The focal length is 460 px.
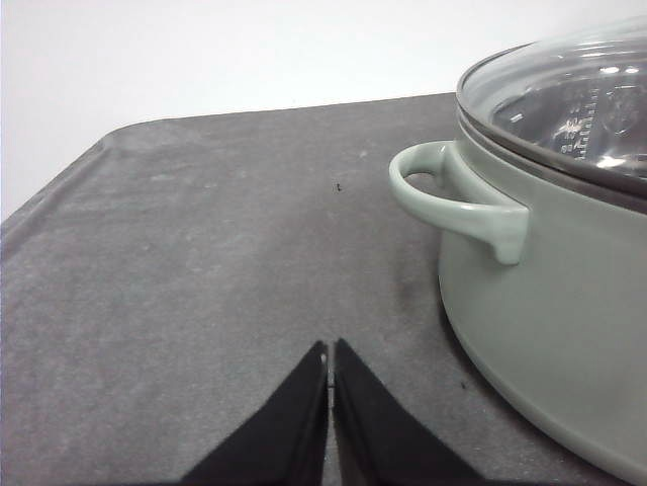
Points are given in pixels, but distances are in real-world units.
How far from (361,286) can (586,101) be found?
0.628ft

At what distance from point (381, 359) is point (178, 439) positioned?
12.1cm

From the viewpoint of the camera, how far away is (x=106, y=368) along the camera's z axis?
294 mm

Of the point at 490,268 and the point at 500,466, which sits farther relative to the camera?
the point at 500,466

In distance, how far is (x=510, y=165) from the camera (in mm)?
170

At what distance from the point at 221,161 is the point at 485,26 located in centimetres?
43.1

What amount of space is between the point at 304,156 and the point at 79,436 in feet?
1.279

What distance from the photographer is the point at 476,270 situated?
0.206 metres

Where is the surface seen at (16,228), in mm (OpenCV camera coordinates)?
(-318, -14, 459)

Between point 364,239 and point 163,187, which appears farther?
point 163,187

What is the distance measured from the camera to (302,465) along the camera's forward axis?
3.02 inches

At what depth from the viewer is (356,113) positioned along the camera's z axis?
691 mm

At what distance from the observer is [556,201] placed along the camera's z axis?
15.5 centimetres

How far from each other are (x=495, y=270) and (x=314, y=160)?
388 mm

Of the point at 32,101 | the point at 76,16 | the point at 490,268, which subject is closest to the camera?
the point at 490,268

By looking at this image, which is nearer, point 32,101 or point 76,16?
point 76,16

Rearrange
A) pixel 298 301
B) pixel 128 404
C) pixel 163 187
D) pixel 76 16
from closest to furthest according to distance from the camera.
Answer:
pixel 128 404, pixel 298 301, pixel 163 187, pixel 76 16

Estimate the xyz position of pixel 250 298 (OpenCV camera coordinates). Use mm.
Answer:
(-64, 41, 340)

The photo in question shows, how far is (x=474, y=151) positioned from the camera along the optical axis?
19.2cm

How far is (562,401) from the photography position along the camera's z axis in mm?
187

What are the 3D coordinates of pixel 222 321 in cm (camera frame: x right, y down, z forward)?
(-7.9, 5.5, 32.1)

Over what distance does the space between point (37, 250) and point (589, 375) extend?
0.452 metres

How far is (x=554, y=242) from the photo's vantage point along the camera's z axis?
0.160m
